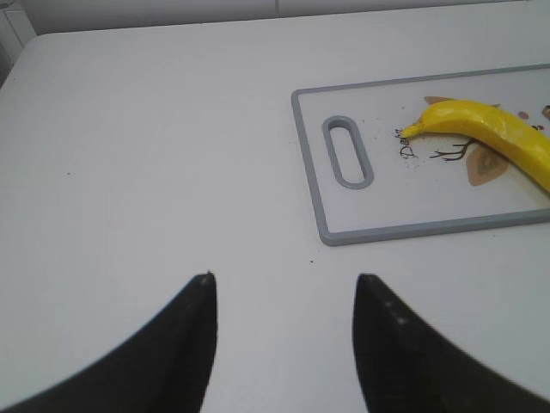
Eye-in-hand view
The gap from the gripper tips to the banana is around 0.393 m.
